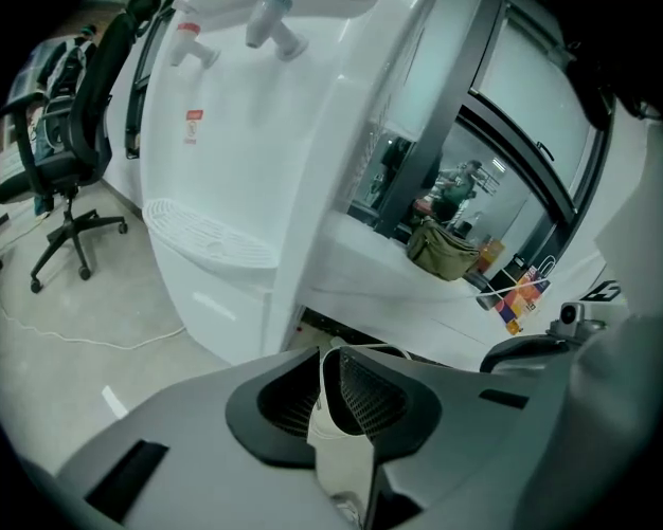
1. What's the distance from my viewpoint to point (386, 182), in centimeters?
63.6 centimeters.
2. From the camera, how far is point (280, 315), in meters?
0.187 meters.
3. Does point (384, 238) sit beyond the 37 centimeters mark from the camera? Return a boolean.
True
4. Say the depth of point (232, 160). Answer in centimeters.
12.9 centimeters.
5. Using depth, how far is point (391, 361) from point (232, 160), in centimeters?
21.7 centimeters.
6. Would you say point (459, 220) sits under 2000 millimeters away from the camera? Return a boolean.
True
